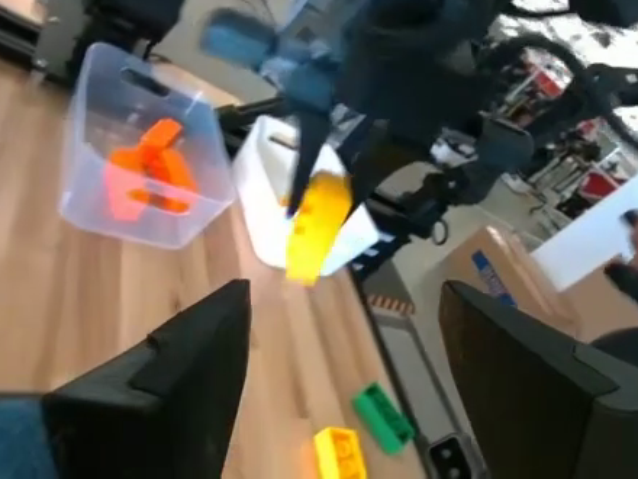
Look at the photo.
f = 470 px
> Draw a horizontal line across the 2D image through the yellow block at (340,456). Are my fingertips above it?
Yes.
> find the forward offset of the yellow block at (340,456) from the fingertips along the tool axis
Estimated 20.8 centimetres.
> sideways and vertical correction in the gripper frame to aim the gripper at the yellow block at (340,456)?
Move the gripper 1.3 centimetres to the right and 26.6 centimetres down.
